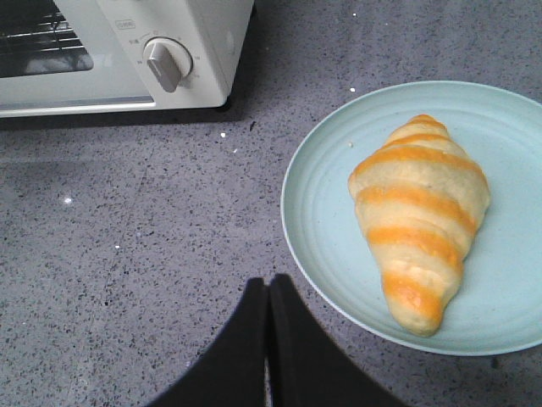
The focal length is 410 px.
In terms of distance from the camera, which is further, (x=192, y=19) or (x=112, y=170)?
(x=112, y=170)

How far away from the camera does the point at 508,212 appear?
270 mm

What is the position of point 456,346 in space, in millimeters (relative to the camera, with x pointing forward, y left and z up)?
(220, -96, -80)

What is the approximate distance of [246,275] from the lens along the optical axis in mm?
286

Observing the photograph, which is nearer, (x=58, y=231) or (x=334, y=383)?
(x=334, y=383)

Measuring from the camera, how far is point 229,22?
1.151ft

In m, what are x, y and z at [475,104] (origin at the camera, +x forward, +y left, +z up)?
(0.311, -0.150, 0.067)

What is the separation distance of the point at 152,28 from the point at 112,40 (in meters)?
0.042

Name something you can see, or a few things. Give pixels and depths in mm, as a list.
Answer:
- bread (421, 216): 236 mm
- pale green plate (322, 204): 301 mm

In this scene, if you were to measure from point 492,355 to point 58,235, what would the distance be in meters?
0.319

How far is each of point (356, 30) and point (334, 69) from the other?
0.061 m

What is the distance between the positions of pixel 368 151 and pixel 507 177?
0.095 metres

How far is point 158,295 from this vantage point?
0.950 ft

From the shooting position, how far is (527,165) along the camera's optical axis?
0.936 ft

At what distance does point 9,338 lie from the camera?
29.4 cm

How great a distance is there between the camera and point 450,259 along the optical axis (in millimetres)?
229

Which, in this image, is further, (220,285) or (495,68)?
(495,68)

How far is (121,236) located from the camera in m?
0.326
